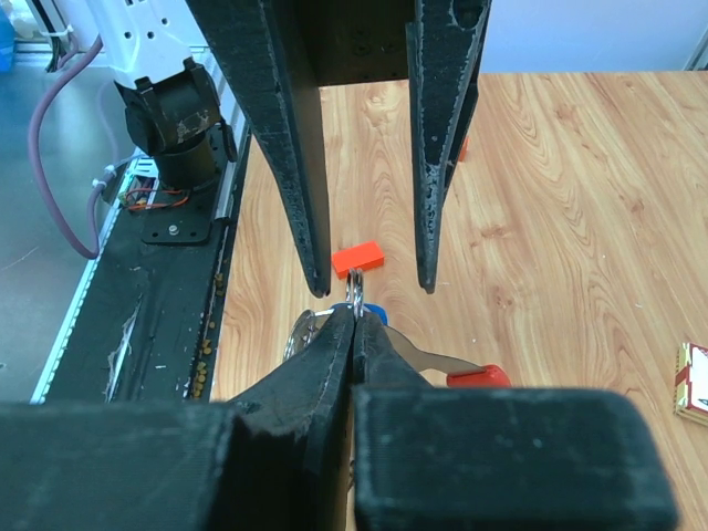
Input: how far away is pixel x=333, y=50 from the camera in this shot
[centimeters]
Output: 15.6 cm.
Input: how far away is pixel x=212, y=273 from the camera in this shot
[centimeters]
Output: 49.2 cm.
Input: how far away is pixel x=691, y=434 from the camera in this shot
[centimeters]
Output: 38.2 cm.
Input: how far away is pixel x=480, y=245 from the camera in this shot
[centimeters]
Output: 50.9 cm.
Input: how far away is pixel x=460, y=240 from the camera in this shot
[centimeters]
Output: 51.4 cm.
Input: how far away is pixel x=382, y=47 from the camera in this shot
[centimeters]
Output: 15.6 cm.
